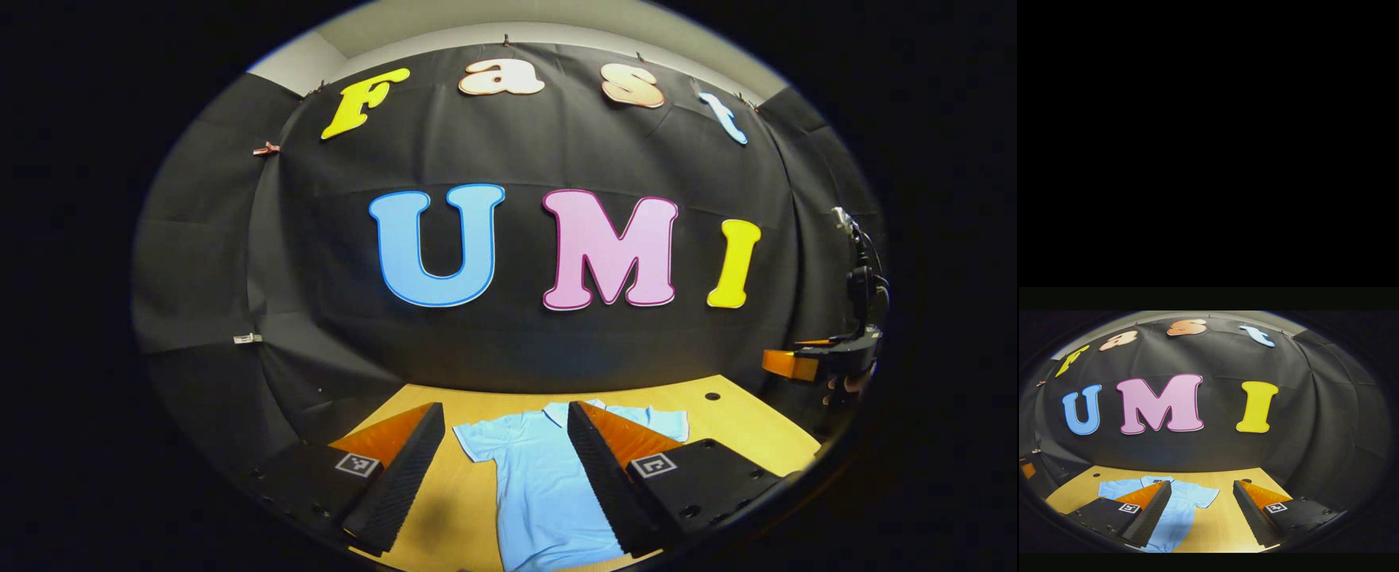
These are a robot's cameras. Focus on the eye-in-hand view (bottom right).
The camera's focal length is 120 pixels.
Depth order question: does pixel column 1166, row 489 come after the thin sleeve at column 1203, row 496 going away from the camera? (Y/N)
N.

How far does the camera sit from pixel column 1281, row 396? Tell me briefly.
Close to 48.3 centimeters.

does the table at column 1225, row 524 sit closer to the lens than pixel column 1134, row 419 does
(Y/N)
Y.

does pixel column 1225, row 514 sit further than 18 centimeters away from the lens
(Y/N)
Y.

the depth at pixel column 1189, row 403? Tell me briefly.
Around 45.1 centimeters.

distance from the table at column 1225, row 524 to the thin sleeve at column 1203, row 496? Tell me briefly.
Looks like 17.9 centimeters.

